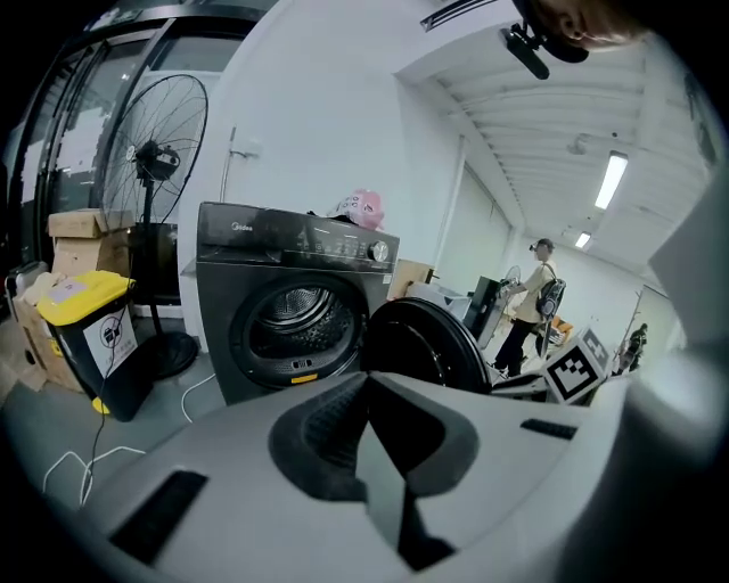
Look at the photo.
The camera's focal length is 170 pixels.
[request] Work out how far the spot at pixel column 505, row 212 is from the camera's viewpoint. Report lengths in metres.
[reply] 3.202
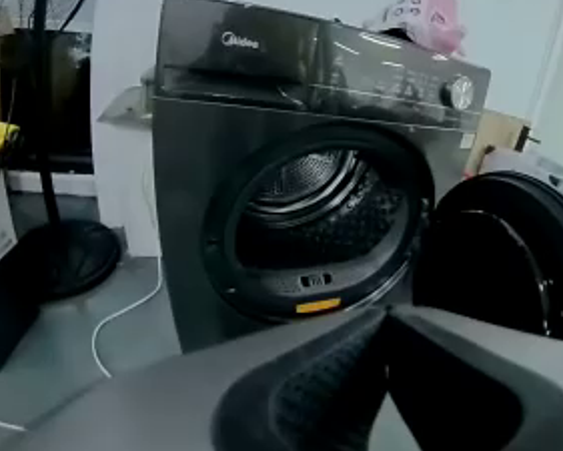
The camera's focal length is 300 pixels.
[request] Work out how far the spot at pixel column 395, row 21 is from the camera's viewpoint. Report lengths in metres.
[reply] 0.512
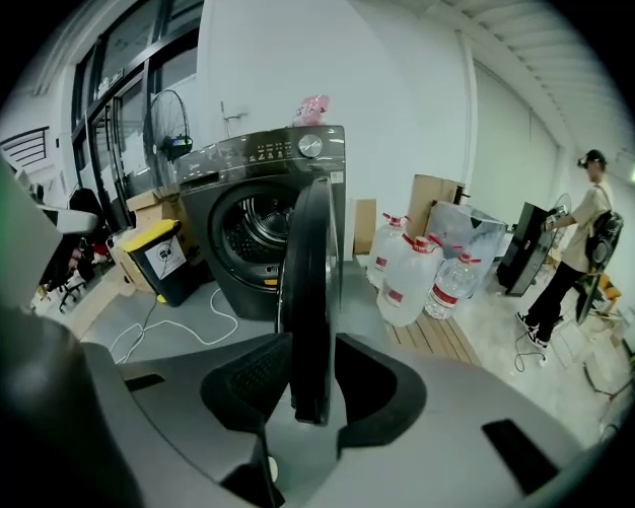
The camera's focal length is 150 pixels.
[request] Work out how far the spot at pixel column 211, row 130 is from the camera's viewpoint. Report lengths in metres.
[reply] 0.825
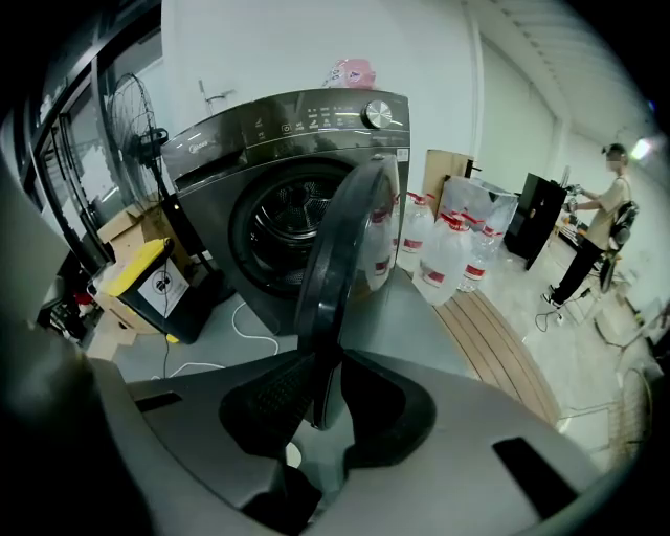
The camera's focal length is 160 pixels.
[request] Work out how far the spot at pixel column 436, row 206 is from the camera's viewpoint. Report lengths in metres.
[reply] 1.281
